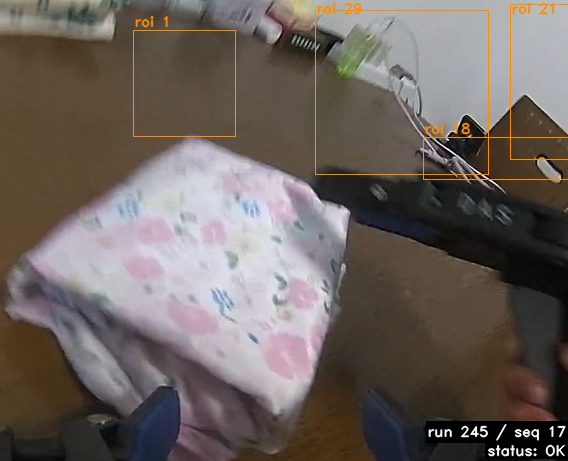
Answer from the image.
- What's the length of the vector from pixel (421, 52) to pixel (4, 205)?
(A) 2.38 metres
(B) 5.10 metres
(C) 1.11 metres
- C
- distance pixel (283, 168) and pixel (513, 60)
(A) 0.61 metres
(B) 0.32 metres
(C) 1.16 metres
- C
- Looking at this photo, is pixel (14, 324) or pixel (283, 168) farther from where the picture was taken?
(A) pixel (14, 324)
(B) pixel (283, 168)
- B
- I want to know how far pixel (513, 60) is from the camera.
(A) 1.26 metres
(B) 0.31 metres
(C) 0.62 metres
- A
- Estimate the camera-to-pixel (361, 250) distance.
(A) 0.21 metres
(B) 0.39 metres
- B
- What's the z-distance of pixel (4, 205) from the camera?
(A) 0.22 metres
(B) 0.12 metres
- A
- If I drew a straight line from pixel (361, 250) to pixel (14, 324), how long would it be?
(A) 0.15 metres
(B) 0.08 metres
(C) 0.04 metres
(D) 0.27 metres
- D
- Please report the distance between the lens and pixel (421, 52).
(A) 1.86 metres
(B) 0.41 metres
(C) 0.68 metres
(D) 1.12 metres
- D
